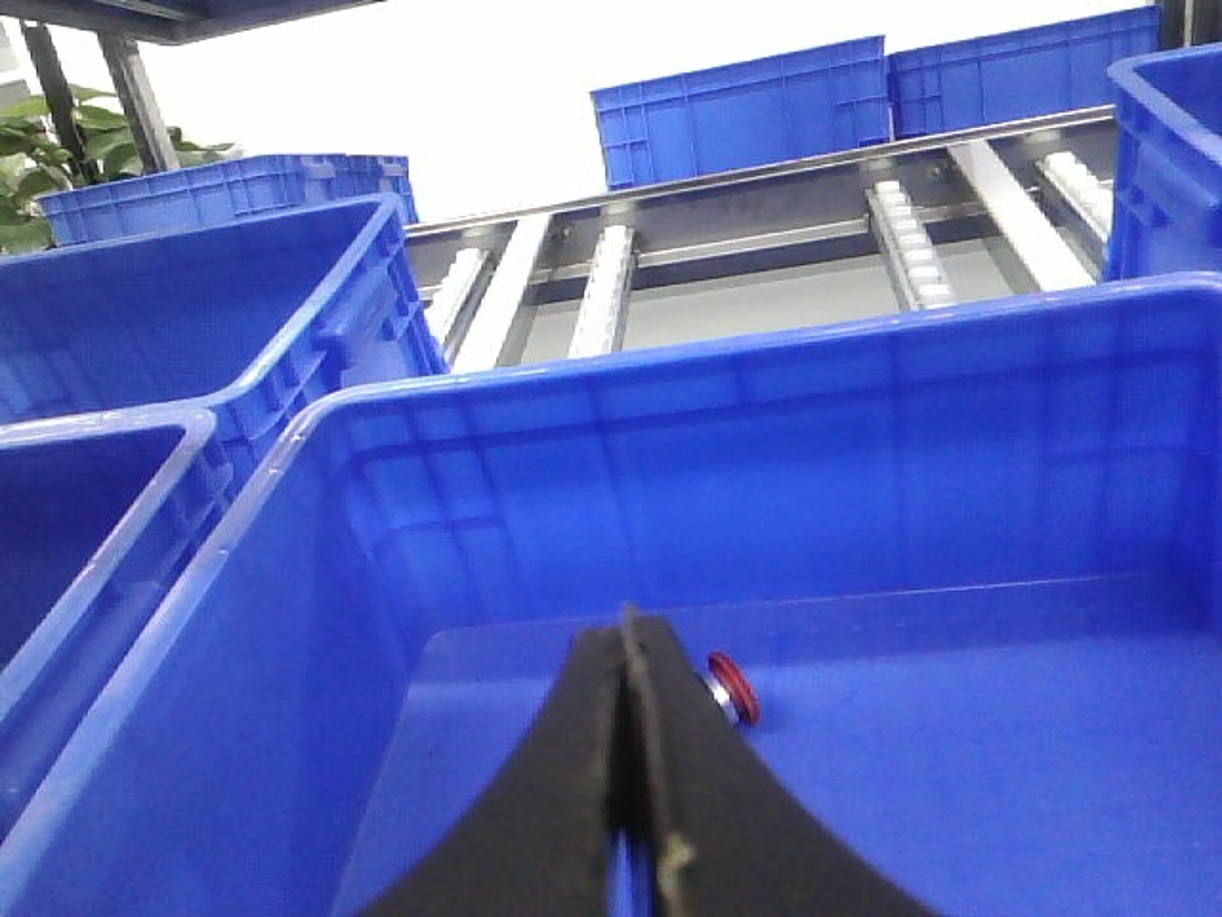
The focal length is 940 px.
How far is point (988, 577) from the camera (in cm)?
49.0
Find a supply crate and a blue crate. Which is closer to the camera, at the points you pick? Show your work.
Supply crate: at (222, 191), depth: about 154.2 cm
Blue crate: at (940, 524), depth: about 47.4 cm
Depths: 47.4 < 154.2
Answer: blue crate
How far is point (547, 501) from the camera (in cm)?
48.5
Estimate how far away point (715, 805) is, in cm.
7.5
